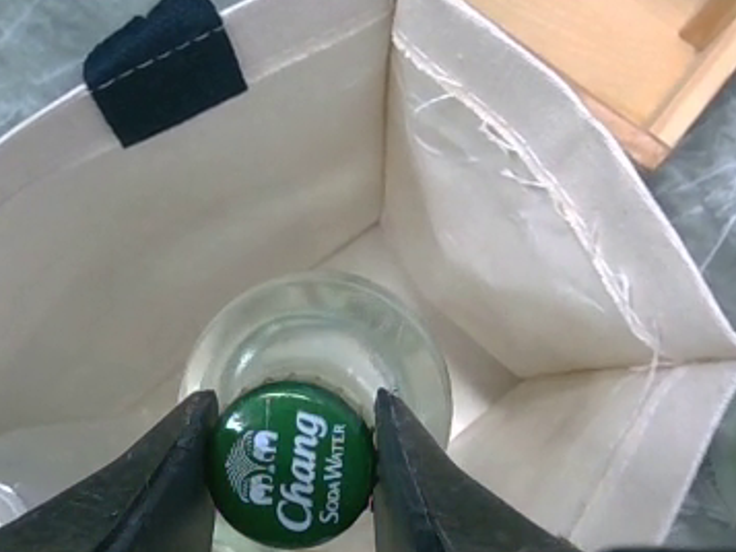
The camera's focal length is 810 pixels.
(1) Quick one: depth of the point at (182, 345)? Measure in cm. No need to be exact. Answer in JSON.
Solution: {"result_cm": 42}
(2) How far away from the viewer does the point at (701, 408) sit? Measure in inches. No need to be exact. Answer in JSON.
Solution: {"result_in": 7}
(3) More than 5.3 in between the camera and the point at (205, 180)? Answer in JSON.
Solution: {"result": true}
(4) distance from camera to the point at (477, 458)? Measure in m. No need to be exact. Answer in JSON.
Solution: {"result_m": 0.38}
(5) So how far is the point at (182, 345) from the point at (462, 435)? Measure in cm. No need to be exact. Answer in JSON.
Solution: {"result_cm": 16}
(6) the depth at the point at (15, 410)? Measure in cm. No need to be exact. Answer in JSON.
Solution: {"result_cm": 32}
